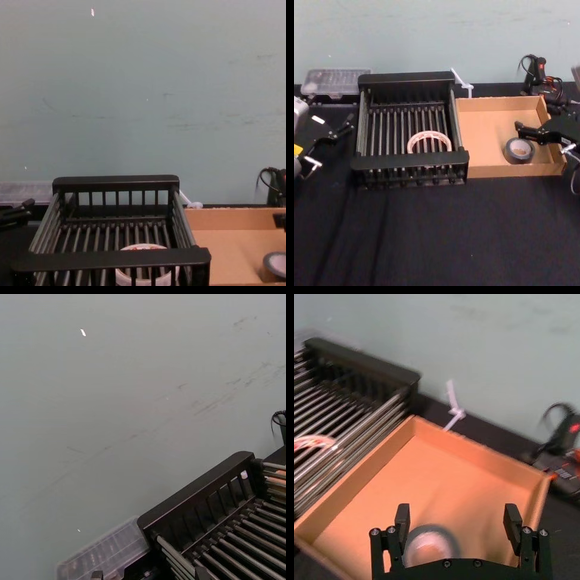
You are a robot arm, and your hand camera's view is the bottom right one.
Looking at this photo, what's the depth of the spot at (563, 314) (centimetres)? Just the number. 26.6
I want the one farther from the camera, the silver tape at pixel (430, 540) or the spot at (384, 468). spot at (384, 468)
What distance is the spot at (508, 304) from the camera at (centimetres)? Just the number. 29.3
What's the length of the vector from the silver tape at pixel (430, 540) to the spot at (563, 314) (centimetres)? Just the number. 29.8
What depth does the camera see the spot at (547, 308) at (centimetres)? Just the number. 27.2
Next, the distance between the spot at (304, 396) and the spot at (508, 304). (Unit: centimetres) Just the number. 35.4
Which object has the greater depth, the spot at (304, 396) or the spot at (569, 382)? spot at (304, 396)
